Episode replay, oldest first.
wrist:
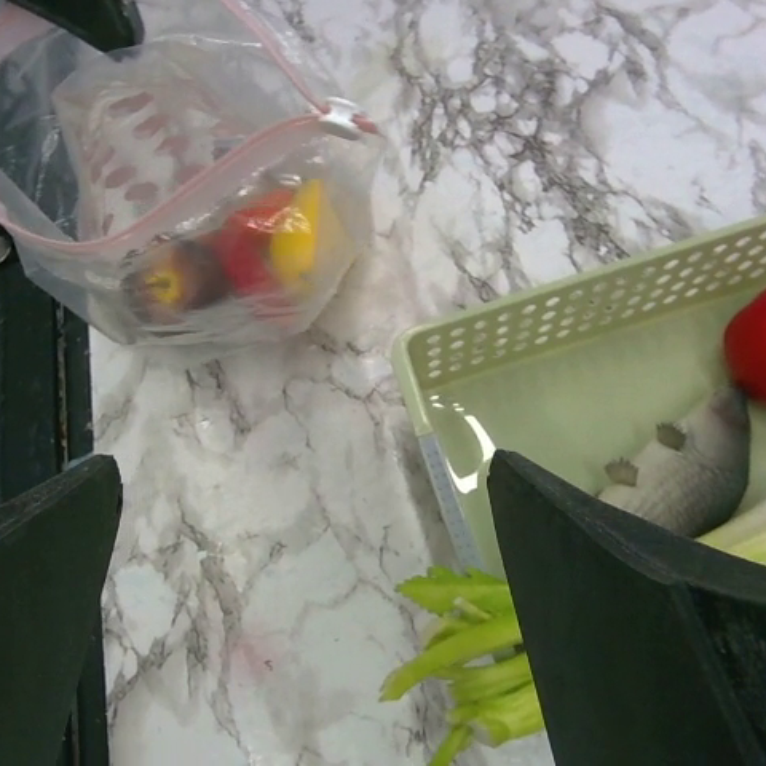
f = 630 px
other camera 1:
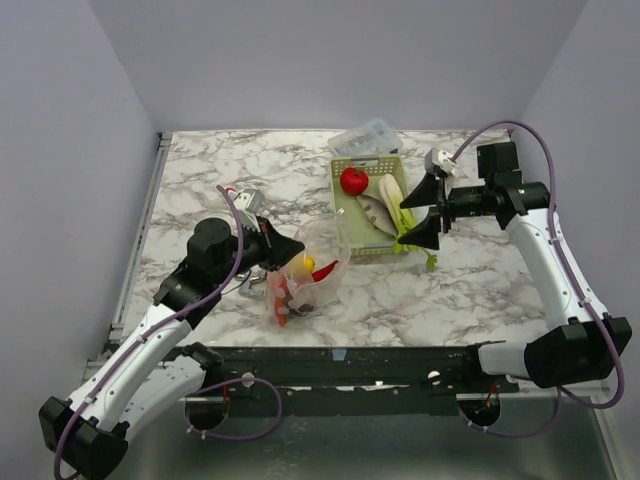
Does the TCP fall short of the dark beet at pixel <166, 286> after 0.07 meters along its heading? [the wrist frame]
yes
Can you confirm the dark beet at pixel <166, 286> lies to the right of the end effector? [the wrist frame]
no
